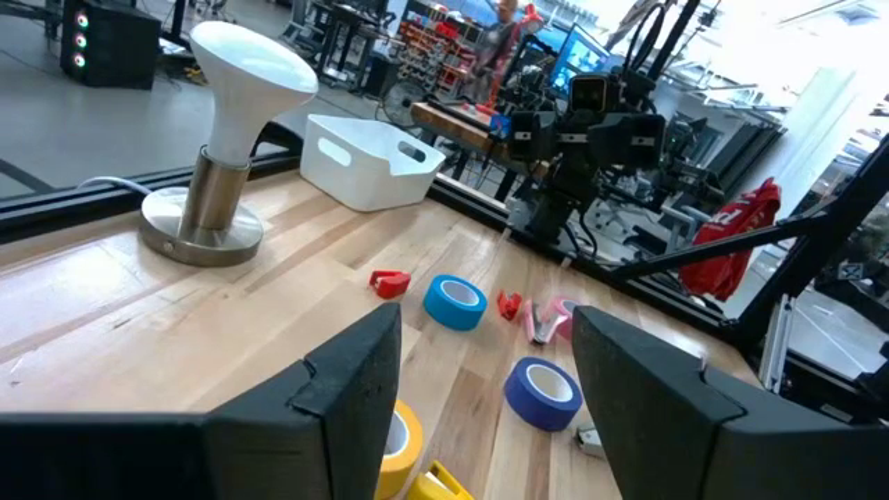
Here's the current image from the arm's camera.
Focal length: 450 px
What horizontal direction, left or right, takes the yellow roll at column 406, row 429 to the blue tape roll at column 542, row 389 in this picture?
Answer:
right
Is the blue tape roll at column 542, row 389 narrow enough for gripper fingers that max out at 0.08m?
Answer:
yes
